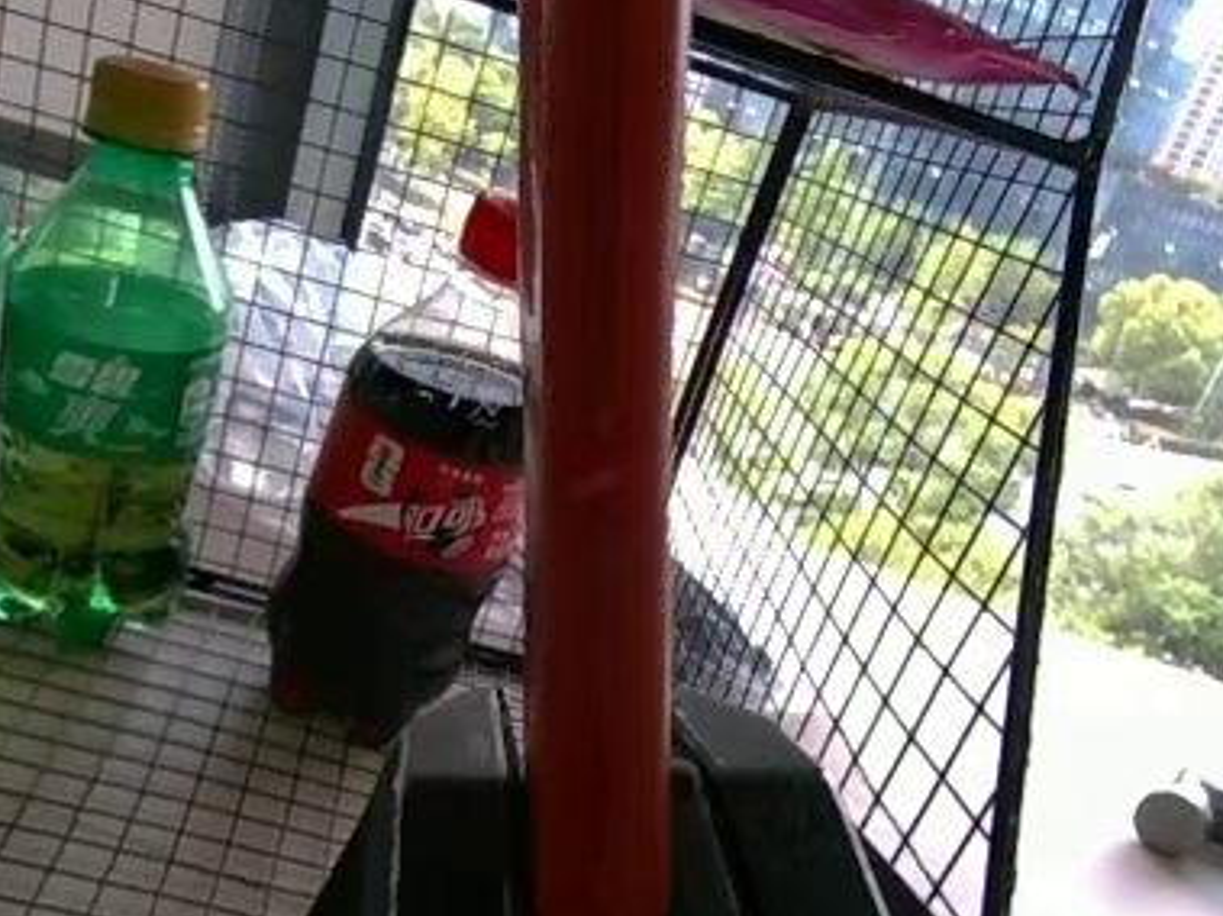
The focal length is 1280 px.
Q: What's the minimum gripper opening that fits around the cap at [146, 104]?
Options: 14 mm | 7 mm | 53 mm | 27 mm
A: 27 mm
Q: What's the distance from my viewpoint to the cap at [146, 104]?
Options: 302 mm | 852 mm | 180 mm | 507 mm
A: 302 mm
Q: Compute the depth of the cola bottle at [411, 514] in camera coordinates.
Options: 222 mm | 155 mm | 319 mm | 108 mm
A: 319 mm
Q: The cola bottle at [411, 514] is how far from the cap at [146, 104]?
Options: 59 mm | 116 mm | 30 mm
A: 116 mm
